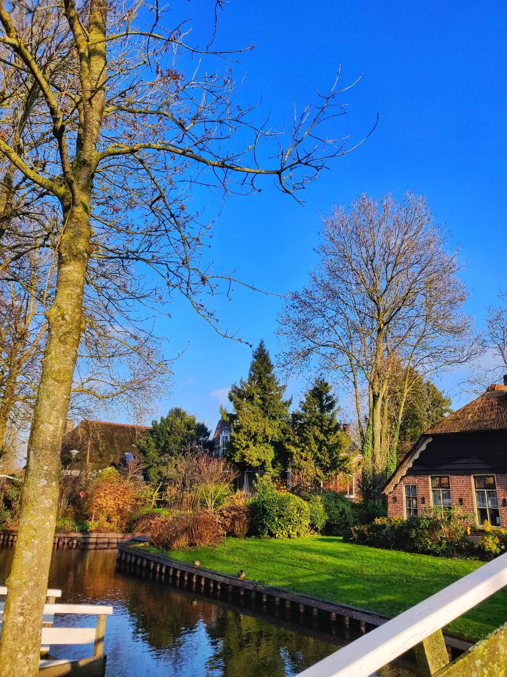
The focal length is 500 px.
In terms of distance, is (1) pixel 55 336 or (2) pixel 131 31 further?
(2) pixel 131 31

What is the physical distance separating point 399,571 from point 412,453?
7490 mm

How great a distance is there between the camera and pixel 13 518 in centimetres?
2720

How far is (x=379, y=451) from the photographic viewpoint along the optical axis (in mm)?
23594

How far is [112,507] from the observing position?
27.1 metres

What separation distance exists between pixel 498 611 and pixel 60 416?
31.4 ft

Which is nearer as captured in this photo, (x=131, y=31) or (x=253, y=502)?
(x=131, y=31)

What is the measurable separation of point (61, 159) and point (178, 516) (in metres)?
17.4

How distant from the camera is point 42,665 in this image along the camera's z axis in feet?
16.8

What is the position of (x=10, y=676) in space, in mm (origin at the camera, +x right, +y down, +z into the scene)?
(-1633, 2273, 3342)

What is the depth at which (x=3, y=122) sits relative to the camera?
661 cm

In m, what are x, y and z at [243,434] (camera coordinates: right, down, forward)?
(-0.71, 6.57, 34.09)

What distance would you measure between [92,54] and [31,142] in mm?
2296

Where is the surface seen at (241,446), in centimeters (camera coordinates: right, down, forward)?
(-80, 735, 3394)

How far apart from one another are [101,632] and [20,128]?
638cm

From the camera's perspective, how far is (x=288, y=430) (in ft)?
111

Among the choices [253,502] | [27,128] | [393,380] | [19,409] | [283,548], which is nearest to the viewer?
[27,128]

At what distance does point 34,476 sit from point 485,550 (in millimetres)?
15206

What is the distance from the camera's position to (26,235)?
728 centimetres

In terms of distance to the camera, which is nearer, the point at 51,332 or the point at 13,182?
the point at 51,332

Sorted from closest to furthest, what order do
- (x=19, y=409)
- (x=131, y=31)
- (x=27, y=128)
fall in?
(x=131, y=31)
(x=27, y=128)
(x=19, y=409)

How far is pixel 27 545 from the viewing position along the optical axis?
354 cm

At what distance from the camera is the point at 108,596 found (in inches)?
551
